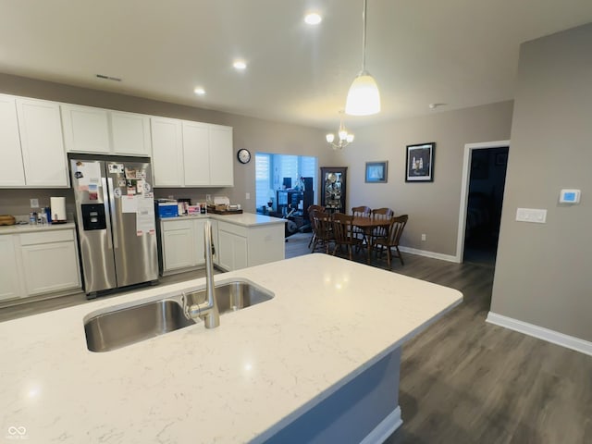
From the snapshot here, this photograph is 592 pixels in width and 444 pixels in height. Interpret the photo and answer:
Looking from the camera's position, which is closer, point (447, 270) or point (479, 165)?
point (447, 270)

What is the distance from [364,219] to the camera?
508cm

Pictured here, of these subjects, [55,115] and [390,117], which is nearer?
[55,115]

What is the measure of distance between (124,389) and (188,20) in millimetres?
2483

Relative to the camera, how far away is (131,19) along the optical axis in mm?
2145

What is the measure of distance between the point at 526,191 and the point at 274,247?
2.86 m

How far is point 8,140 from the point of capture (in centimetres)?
312

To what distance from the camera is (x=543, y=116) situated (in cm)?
242

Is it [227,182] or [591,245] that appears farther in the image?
[227,182]

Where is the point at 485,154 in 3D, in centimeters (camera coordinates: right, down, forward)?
(464, -164, 681)

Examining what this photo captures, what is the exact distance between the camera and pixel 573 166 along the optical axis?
2.31 metres

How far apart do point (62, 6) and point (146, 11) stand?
0.58 meters

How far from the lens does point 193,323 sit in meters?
1.29

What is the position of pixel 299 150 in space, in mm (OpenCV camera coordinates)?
(72, -1604, 6211)

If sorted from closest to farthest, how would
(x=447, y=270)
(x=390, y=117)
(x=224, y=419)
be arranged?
(x=224, y=419) < (x=447, y=270) < (x=390, y=117)

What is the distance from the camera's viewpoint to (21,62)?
2.92 m

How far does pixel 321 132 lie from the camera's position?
260 inches

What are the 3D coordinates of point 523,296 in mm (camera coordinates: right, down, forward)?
(2177, 714, 2662)

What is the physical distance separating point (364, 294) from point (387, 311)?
0.62 feet

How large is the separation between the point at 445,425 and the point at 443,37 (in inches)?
115

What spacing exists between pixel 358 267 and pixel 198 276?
313 centimetres

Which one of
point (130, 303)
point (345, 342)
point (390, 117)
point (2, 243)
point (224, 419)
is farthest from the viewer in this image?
point (390, 117)

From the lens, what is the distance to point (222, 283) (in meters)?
1.55
